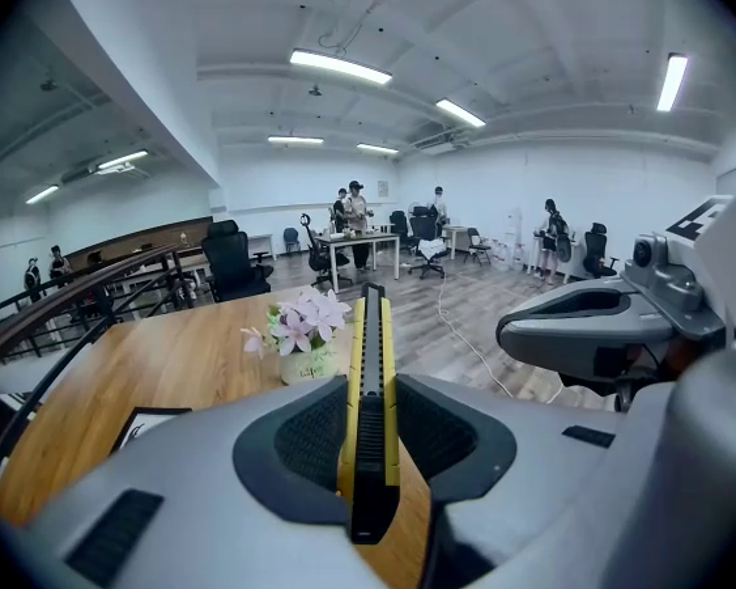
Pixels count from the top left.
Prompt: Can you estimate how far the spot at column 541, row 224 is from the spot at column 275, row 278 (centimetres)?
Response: 544.0 cm

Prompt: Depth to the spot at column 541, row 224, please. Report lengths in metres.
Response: 3.082 m

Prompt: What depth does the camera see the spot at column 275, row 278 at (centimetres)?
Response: 364.3 cm

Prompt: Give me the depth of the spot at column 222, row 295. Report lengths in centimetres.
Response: 174.3 cm

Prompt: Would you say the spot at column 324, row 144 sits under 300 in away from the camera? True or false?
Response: True

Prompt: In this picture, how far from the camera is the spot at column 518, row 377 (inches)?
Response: 47.9 in

